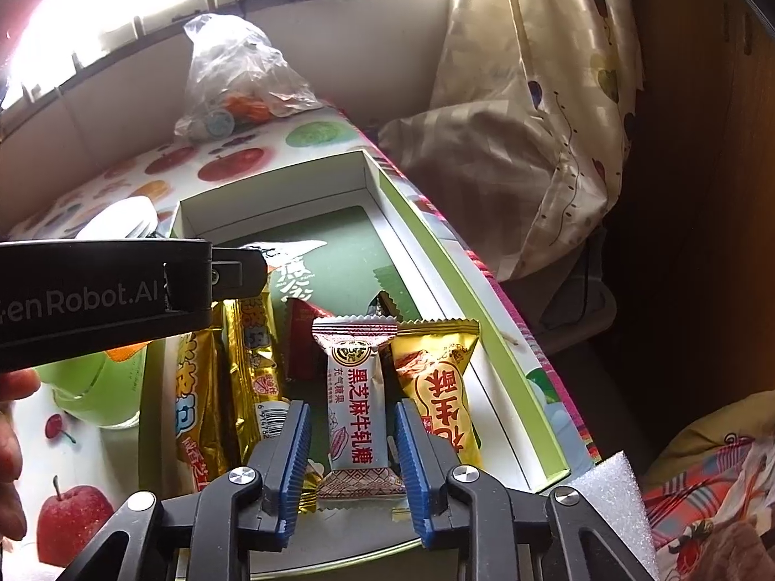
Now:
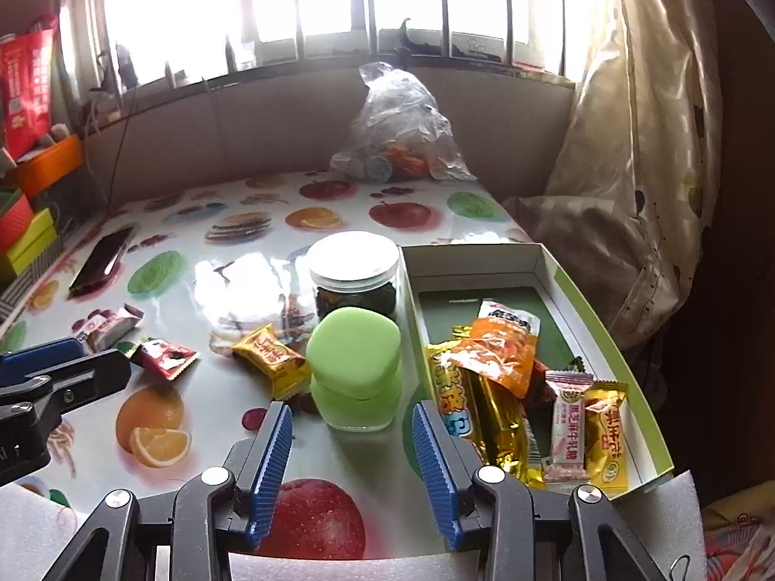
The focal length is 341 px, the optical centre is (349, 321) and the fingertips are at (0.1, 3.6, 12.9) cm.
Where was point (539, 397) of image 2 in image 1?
[312, 361]
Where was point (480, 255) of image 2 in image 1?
[280, 183]
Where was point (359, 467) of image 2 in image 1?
[117, 471]
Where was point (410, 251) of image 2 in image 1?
[191, 203]
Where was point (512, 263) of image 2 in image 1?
[331, 184]
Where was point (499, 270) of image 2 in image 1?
[314, 195]
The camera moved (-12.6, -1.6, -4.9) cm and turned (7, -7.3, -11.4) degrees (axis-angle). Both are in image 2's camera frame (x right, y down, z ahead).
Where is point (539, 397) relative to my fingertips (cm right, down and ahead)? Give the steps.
Same point in image 1: (312, 361)
Lens distortion: too large to triangulate
Estimated depth ≈ 20.0 cm
Right of the camera ≈ 12.9 cm
Down from the camera ≈ 5.1 cm
From the fingertips = (right, down, depth) − fingertips = (12.9, 5.1, 20.0) − (0.1, 3.6, 12.9) = (12.8, 1.5, 7.1) cm
Would the fingertips close on that exact spot? no
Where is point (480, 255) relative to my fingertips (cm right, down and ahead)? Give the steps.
Same point in image 1: (280, 183)
Lens distortion: too large to triangulate
Estimated depth ≈ 30.1 cm
Right of the camera ≈ 12.4 cm
Down from the camera ≈ -6.2 cm
From the fingertips = (right, down, depth) − fingertips = (12.4, -6.2, 30.1) − (0.1, 3.6, 12.9) = (12.3, -9.8, 17.2) cm
Would the fingertips close on that exact spot? no
